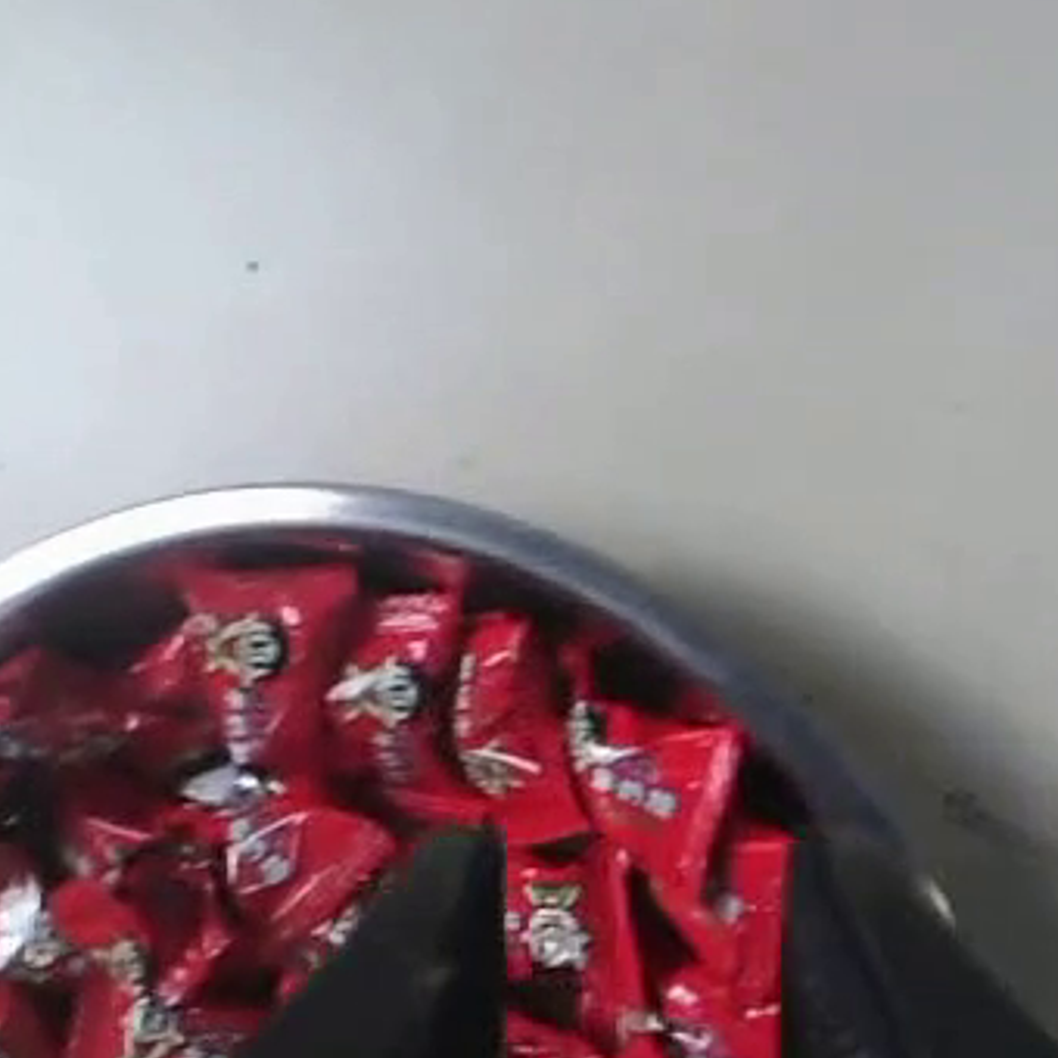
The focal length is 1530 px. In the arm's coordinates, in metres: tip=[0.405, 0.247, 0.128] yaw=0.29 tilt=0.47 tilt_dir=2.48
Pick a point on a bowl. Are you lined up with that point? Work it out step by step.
Bowl: at (66, 592)
Where the gripper would land: (844, 766)
Error right in the picture ≈ -0.133 m
Error up in the picture ≈ 0.023 m
Picture right, in the arm's axes = (cos(yaw), sin(yaw)) = (cos(0.29), sin(0.29)) = (0.958, 0.286)
Picture up, in the arm's axes = (-sin(yaw), cos(yaw)) = (-0.286, 0.958)
Move = error right × picture right + error up × picture up = -0.133 × (0.958, 0.286) + 0.023 × (-0.286, 0.958) = (-0.134, -0.016) m
Goal = tip + move = (0.405, 0.247) + (-0.134, -0.016) = (0.271, 0.231) m
Length of the move = √((-0.134)² + (-0.016)²) = 0.135 m
Lined up (within 0.02 m)? 0.135 ≥ 0.02, so no
